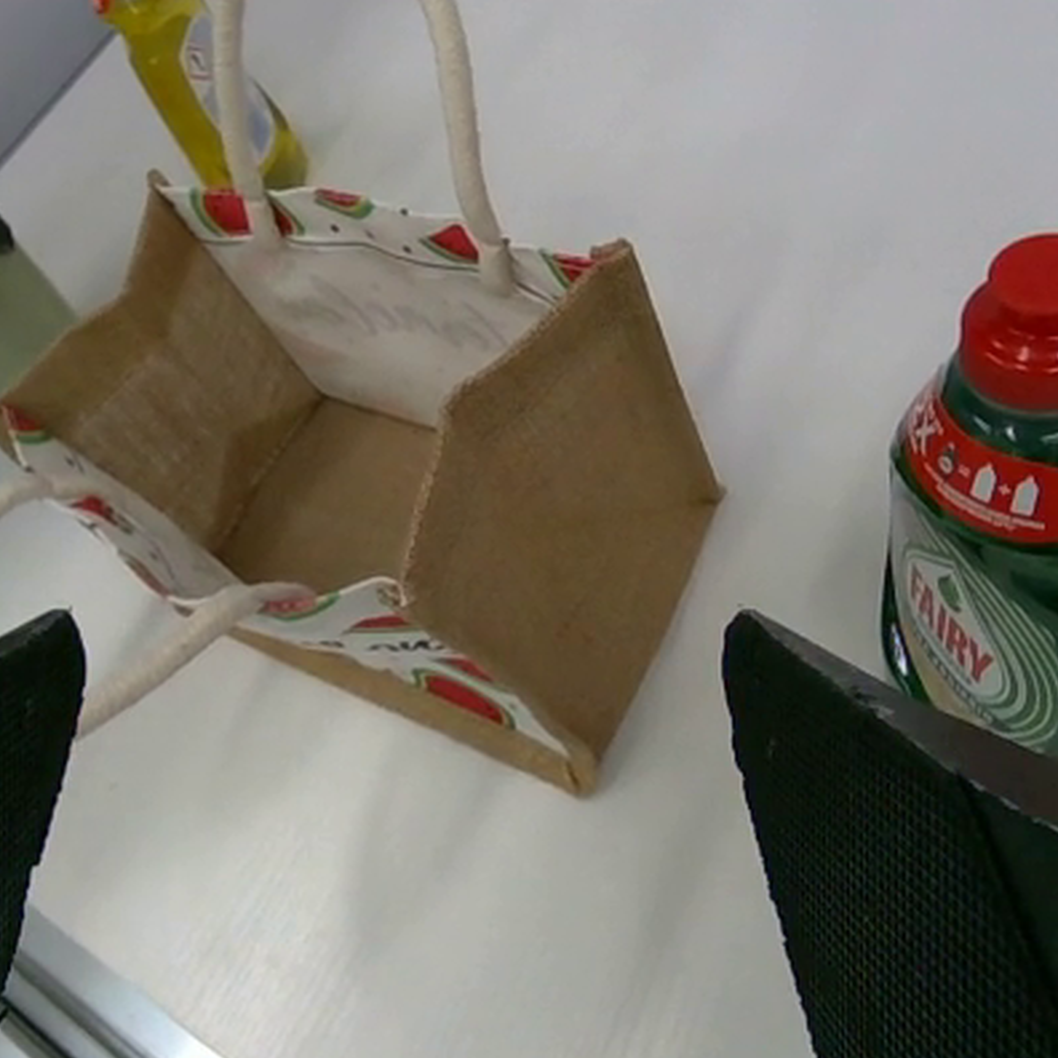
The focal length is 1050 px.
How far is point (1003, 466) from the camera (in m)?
0.216
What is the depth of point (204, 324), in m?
0.434
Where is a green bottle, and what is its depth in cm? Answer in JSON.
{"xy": [1027, 591], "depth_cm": 23.6}
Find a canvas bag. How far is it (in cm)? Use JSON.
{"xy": [391, 412], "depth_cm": 50.3}
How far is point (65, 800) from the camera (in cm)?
46.5
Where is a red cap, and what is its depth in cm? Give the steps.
Location: (1045, 327)
Endpoints: (1047, 236), (1047, 410)
Span in pixels = 410 − 236 = 174 px
Physical span ≈ 3.3 cm
Depth = focal length × physical span / span in pixels = 1050 × 3.3 / 174 = 19.9 cm
